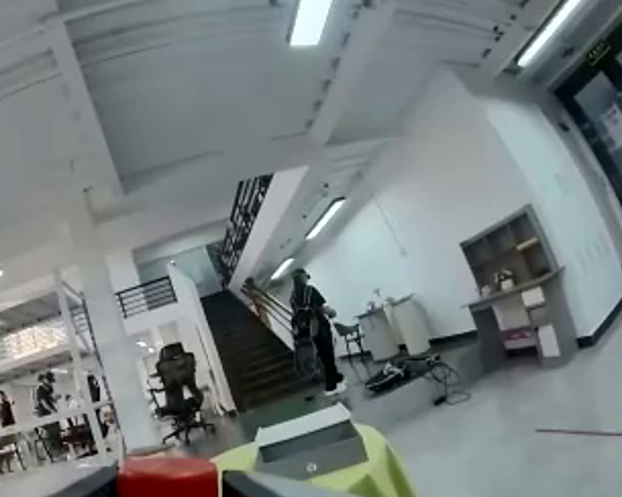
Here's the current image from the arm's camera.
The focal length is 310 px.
Operator: I need the actual distance from the point at (415, 218) to the point at (172, 131), not the on-screen one.
Robot: 3.03 m
Operator: Find the distance between the point at (390, 408) and the point at (276, 273).
Robot: 3.91 m
Operator: I'm trying to tell which is farther from the camera, the point at (21, 190) or the point at (433, 153).
Robot: the point at (433, 153)
Operator: What's the z-distance of the point at (415, 218) from the camera?
Robot: 4.17 m
Operator: Now find how far the point at (21, 190) is from the point at (121, 108).
Robot: 1.11 m
Operator: How far does the point at (121, 108) lie from the point of view of this shot?
Robot: 1.88 m
Operator: Depth estimate for the point at (390, 408), please.
Robot: 2.69 m
Operator: Tell me the distance from the camera to the point at (172, 131).
Robot: 2.36 m
